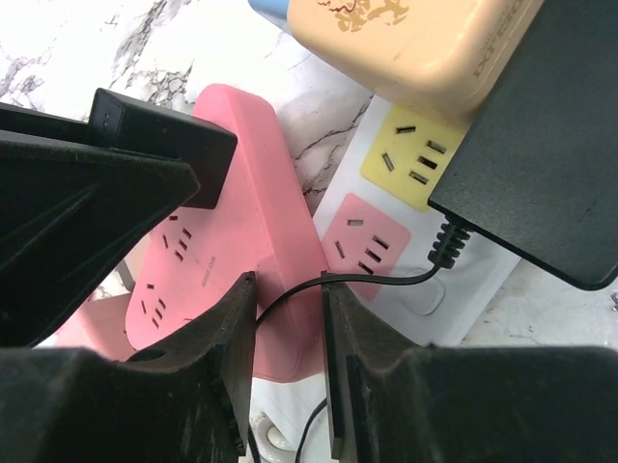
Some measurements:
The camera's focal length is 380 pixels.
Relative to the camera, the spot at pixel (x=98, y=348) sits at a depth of 21.6 cm.
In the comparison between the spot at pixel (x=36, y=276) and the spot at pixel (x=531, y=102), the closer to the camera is the spot at pixel (x=531, y=102).
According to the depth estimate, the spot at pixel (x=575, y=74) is 8.3 cm from the camera.
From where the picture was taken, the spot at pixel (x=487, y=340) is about 16.2 cm away.
